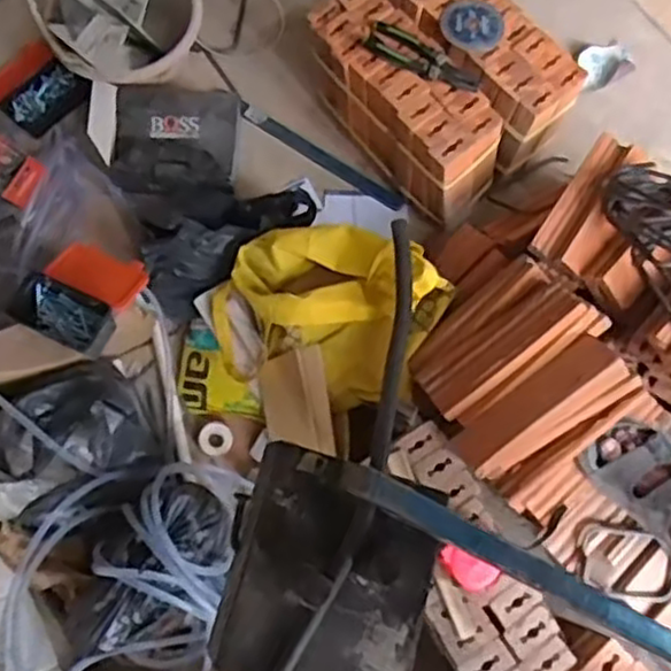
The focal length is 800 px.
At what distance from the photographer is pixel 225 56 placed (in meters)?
1.44

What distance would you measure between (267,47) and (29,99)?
1.473 feet

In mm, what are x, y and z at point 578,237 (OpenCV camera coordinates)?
(342, -139, 1117)

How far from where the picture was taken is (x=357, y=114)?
1351 mm

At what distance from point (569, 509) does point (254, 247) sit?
1.938 ft

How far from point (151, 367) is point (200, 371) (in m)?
0.09

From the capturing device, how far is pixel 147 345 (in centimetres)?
130.6

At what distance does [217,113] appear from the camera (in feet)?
4.30

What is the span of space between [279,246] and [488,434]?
1.387 ft

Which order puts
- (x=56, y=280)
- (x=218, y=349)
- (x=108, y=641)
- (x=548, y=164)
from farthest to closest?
1. (x=548, y=164)
2. (x=218, y=349)
3. (x=56, y=280)
4. (x=108, y=641)

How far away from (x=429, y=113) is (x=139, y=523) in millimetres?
712

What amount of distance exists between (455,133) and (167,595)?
0.76 meters

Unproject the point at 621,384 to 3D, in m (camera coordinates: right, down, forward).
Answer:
(0.365, 0.061, 1.031)

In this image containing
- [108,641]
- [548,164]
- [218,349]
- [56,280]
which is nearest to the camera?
[108,641]

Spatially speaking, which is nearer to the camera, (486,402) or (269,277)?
(486,402)

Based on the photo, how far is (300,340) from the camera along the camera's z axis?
4.020ft

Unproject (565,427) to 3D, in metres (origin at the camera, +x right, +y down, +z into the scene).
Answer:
(0.296, 0.118, 1.043)

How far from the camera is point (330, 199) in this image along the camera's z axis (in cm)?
140.3

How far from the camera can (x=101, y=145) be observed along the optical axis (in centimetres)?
129.6

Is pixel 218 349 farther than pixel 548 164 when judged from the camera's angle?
No

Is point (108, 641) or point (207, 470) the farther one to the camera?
point (207, 470)

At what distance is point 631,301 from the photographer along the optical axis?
3.585 ft

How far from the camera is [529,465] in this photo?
41.34 inches
